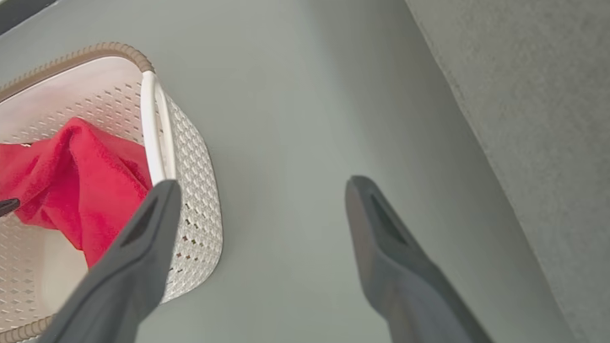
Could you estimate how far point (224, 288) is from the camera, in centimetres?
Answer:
Somewhere near 43.0 cm.
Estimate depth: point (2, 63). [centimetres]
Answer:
I'd estimate 61.7 cm.
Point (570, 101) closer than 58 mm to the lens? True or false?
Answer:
false
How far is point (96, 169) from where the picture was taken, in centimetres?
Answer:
35.0 cm, roughly.
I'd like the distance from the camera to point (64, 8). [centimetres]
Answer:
I'd say 62.7 cm.
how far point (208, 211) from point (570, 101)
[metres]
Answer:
My estimate is 0.312 m.
